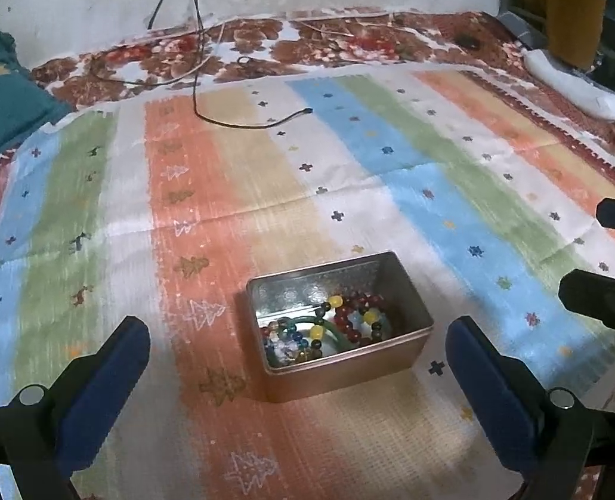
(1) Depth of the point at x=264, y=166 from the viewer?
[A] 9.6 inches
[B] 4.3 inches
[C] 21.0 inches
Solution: C
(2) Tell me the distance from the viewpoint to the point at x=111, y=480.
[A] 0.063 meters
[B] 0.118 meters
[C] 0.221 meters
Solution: C
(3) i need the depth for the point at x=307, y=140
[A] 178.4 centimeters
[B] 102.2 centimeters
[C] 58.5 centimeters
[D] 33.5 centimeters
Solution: C
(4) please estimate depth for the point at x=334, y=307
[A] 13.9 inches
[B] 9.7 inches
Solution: A
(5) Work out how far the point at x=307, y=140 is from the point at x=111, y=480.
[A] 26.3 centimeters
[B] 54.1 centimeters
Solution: B
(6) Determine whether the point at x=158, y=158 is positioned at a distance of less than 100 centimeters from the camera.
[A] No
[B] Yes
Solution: B
